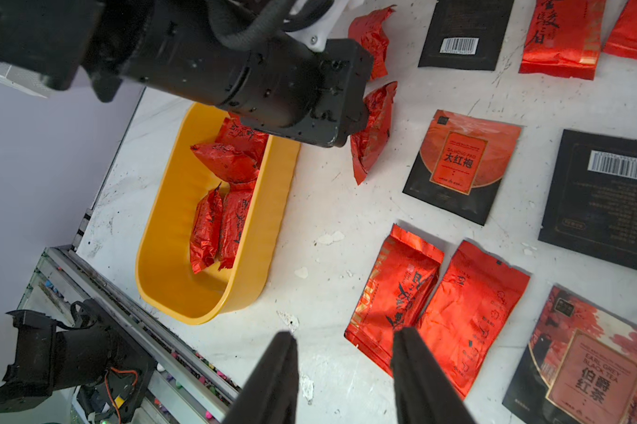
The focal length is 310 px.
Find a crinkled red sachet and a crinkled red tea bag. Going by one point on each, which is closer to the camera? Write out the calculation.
Crinkled red sachet: pixel (368, 141), depth ≈ 31.5 cm
Crinkled red tea bag: pixel (561, 51), depth ≈ 26.4 cm
Comparison: 26.4 < 31.5
Answer: crinkled red tea bag
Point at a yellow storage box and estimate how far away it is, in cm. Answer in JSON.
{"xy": [190, 296], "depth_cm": 36.9}
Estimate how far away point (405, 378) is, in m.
0.08
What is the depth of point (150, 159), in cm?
54.3
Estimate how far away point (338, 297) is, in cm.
31.3
